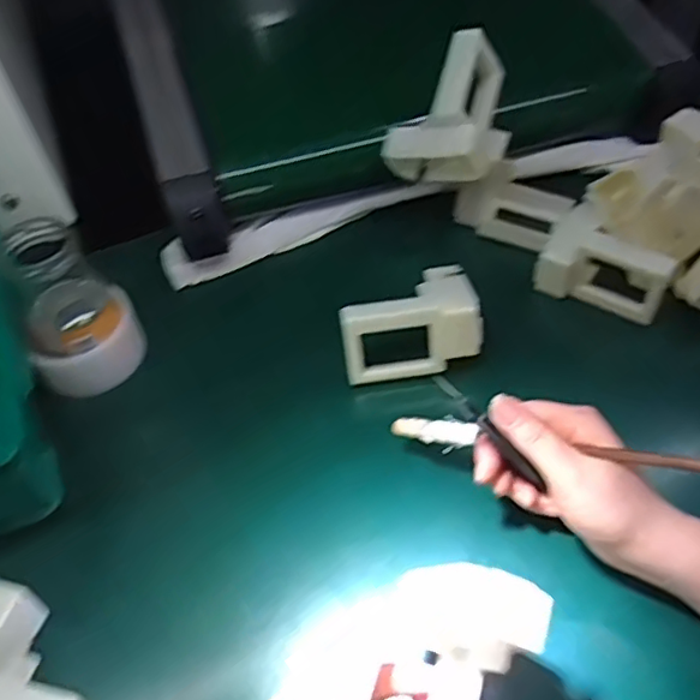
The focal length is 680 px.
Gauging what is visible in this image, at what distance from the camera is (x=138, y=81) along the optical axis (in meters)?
0.612

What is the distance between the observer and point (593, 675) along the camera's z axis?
371 mm

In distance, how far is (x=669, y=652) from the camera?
0.377 metres

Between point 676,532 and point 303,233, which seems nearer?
point 676,532

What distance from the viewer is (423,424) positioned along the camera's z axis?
0.443 meters

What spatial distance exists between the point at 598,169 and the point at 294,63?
524 millimetres

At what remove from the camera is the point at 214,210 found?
1.836 ft

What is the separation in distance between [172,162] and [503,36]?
40.5 centimetres

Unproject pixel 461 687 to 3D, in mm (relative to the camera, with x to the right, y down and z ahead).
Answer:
(56, 169, 330)

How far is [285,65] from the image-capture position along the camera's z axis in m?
1.000

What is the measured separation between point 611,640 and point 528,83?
57.6 cm

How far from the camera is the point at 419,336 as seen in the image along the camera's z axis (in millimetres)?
501

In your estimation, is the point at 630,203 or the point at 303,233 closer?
the point at 630,203

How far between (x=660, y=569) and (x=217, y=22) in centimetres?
96.3

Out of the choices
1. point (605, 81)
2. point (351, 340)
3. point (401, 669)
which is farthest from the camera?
point (605, 81)

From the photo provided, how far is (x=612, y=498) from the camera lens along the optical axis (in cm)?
36.0

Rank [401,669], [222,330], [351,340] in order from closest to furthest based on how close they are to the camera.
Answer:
1. [401,669]
2. [351,340]
3. [222,330]

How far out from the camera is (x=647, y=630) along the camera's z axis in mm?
387

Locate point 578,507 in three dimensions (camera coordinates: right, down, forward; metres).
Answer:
(0.125, 0.086, 0.364)

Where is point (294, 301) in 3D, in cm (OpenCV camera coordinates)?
(-4.6, -4.0, 57.1)

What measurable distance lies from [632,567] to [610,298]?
247 millimetres

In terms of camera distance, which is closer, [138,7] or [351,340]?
[351,340]

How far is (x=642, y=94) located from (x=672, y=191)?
0.188 metres
